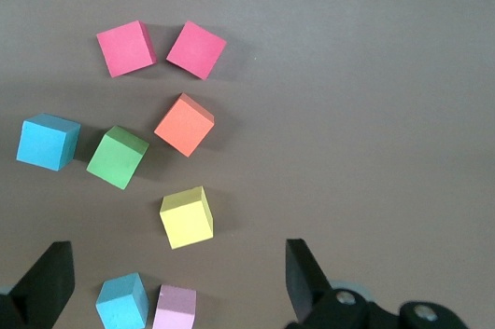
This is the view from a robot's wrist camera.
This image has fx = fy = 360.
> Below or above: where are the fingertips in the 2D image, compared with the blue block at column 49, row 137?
Below
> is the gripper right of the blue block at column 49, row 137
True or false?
True
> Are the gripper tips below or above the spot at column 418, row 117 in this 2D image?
Below
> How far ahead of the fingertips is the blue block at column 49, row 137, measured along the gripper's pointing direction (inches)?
13.1 in
